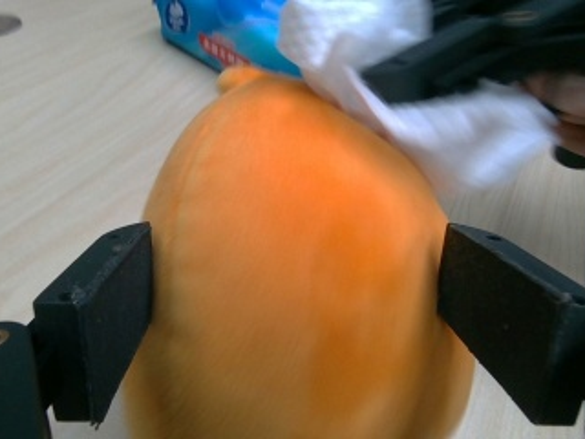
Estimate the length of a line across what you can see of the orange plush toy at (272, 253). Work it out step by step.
Physical span ≈ 7.1 cm
Edge pixels: (154, 253), (439, 253)
Apparent span = 439 - 154 = 285 px
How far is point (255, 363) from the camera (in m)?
0.085
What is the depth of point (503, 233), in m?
0.250
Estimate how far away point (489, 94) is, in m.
0.122
